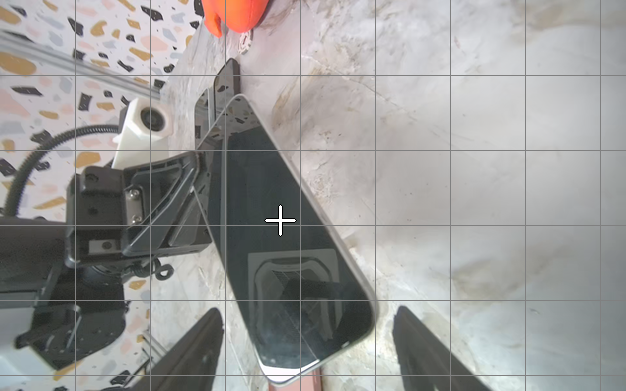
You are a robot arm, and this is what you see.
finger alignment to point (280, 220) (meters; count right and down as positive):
(-0.013, -0.025)
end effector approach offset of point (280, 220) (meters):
0.033
